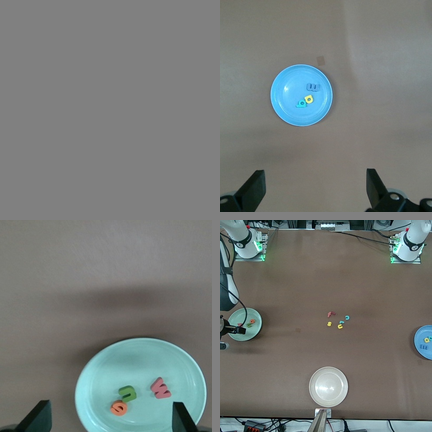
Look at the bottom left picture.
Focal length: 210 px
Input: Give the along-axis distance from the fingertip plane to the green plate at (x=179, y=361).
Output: 15.0 cm.
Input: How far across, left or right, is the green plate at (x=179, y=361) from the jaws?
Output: 9.2 cm right.
